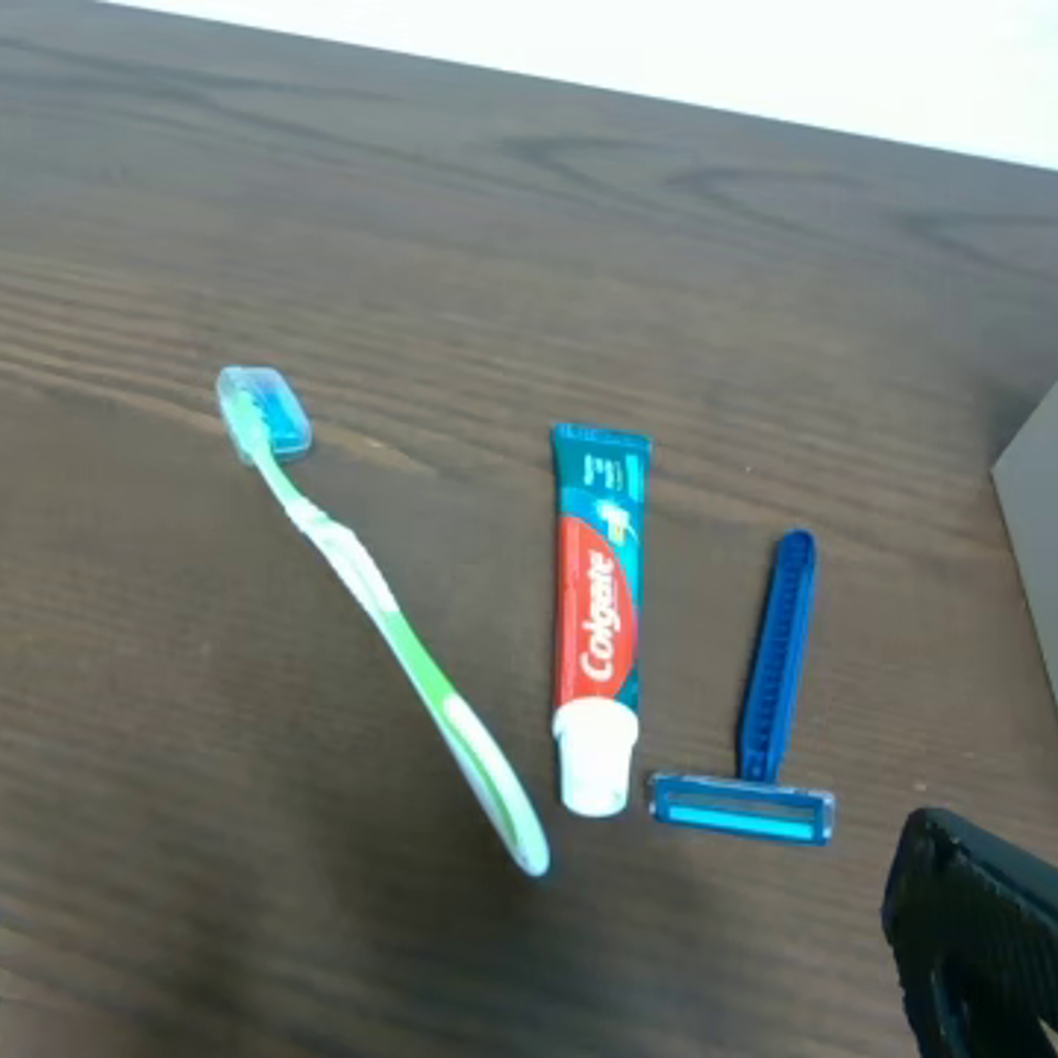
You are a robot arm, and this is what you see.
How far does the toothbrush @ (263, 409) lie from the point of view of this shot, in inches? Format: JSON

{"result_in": 12.5}

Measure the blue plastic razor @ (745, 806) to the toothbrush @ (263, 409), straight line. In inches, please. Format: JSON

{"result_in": 7.5}

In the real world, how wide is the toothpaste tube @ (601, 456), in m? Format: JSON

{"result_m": 0.022}

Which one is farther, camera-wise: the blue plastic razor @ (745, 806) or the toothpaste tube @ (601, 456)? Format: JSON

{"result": "toothpaste tube"}

